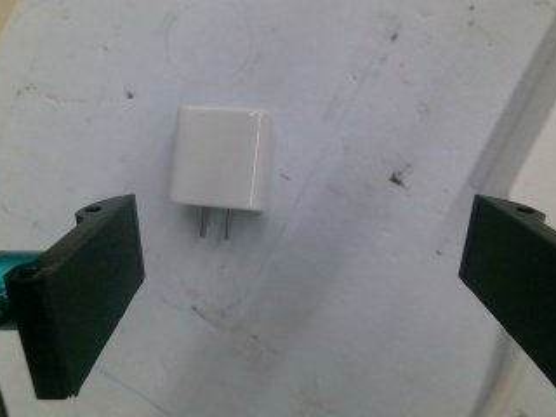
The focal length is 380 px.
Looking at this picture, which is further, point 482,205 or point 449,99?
point 449,99

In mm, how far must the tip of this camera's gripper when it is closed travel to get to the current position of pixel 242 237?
94

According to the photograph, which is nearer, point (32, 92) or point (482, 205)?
point (482, 205)

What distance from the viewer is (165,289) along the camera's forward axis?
20.7 cm

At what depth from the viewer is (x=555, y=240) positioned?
78 mm

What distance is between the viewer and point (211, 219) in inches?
8.12

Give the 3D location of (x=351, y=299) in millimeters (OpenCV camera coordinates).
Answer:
(38, 47, 197)

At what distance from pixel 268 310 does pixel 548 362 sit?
0.455 ft

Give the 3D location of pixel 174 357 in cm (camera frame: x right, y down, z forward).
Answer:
(-5.7, 8.1, 20.4)

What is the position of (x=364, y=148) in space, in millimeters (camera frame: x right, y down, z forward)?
(45, -32, 201)

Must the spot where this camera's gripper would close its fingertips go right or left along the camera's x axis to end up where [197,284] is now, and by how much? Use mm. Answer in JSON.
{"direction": "left", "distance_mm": 51}

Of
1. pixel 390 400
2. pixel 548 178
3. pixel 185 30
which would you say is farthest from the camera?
pixel 185 30

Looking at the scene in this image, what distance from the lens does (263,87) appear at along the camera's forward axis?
0.680ft

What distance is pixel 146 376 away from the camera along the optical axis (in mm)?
205

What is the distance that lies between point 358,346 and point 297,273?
49 millimetres

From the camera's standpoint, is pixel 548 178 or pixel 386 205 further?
pixel 386 205

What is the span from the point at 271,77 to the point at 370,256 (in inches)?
4.34

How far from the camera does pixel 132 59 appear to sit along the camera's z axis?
0.708 ft

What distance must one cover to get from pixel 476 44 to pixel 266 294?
17.1 centimetres

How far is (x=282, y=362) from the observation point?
19.9 centimetres

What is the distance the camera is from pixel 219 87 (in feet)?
0.688

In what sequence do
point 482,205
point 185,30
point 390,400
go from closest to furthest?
point 482,205, point 390,400, point 185,30

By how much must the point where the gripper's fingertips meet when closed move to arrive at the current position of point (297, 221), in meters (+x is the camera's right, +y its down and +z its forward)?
(0.004, -0.001, 0.088)

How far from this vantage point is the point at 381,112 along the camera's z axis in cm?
20.1

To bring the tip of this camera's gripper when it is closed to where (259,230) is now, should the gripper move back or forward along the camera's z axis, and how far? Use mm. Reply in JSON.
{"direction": "forward", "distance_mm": 90}

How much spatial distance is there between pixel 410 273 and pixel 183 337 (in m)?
0.126

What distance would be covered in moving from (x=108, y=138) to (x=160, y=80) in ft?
0.146
